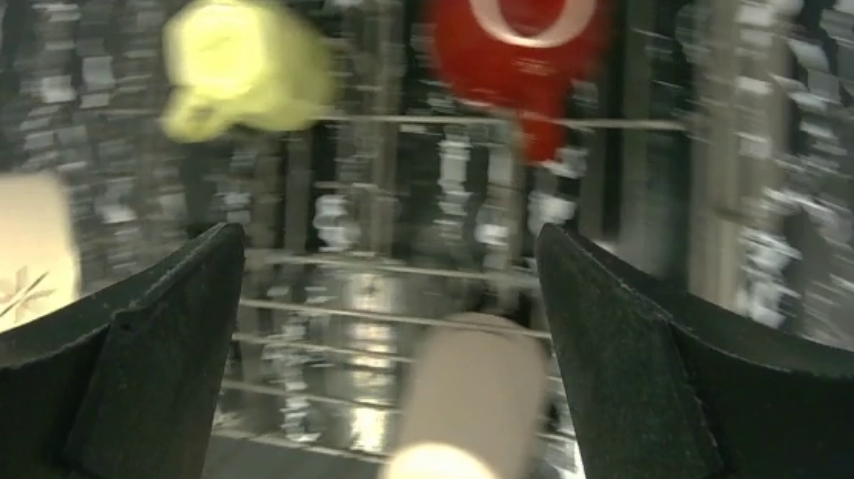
Quick check: is the end effector to the left of the cup at (518, 17)? (Y/N)
=> Y
Would the fingertips overshoot the cup at (518, 17) if the gripper advanced 0.1 meters? (Y/N)
=> N
